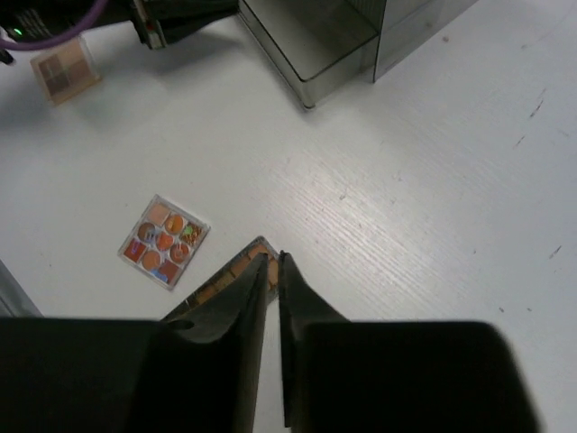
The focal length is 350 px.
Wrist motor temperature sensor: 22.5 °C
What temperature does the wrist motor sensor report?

22.5 °C

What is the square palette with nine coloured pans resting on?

A white table surface

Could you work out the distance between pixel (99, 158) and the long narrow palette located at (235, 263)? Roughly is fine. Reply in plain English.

approx 20 cm

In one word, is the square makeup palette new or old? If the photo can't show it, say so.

Unknown

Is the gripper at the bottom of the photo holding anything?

It doesn't appear to be holding anything, though its dark fingers block the view of part of a long palette.

